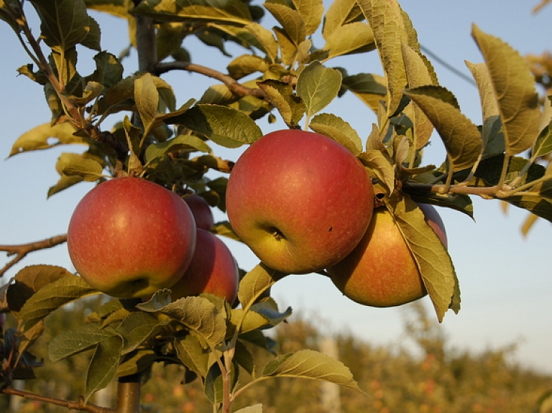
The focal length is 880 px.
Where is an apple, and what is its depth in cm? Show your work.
Position in the image: (299, 201)
Opposite edges: (234, 166), (364, 233)
Apparent size = √((364 - 234)² + (233 - 166)²) = 146 px
Actual size ≈ 7.9 cm
Distance from the camera = focal length × actual size / apparent size = 880 × 7.9 / 146 = 47.6 cm
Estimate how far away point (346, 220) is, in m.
0.47
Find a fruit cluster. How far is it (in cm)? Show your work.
Position in the image: (266, 216)
Opposite edges: (67, 236), (441, 222)
Apparent size = √((441 - 67)² + (236 - 222)²) = 374 px
Actual size ≈ 21.8 cm
Distance from the camera = focal length × actual size / apparent size = 880 × 21.8 / 374 = 51.3 cm
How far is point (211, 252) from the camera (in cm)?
59.0
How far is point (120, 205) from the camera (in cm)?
51.8
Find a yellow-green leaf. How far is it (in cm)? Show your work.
Position in the image: (512, 91)
Opposite edges: (474, 25), (529, 147)
Apparent size = √((529 - 474)² + (147 - 25)²) = 134 px
Actual size ≈ 6.4 cm
Distance from the camera = focal length × actual size / apparent size = 880 × 6.4 / 134 = 42.0 cm
